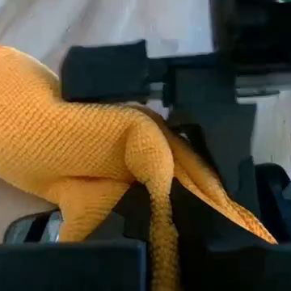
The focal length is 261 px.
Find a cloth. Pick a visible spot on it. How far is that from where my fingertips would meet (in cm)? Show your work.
Where the fingertips would meet: at (162, 191), depth ≈ 10.9 cm
Cloth: at (56, 145), depth ≈ 10.4 cm
Forward = object depth - fingertip depth = 10.4 - 10.9 = -0.5 cm
Right of the fingertips ≈ -4.2 cm
Down from the fingertips ≈ -1.9 cm
Straight-line distance = √(forward² + right² + down²) = √((-0.5)² + (-4.2)² + (-1.9)²) = 4.6 cm
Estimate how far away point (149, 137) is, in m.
0.10
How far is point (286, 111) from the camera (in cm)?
19.3
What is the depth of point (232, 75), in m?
0.11
